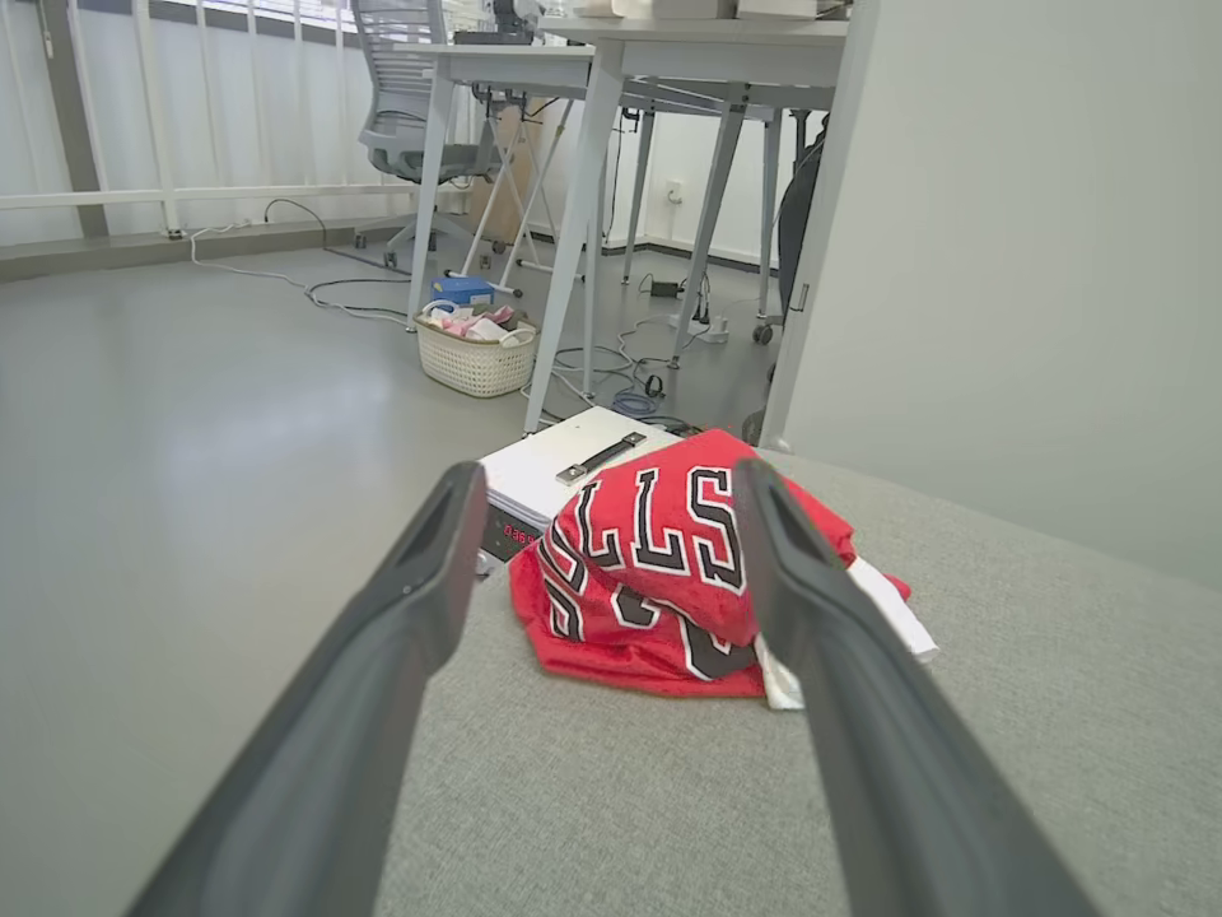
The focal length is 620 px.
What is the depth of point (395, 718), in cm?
7.2
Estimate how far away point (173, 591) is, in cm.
84.1
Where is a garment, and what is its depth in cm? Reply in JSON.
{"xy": [628, 577], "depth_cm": 29.9}
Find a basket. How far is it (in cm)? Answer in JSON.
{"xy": [480, 367], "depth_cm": 141.3}
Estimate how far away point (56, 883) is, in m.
0.51
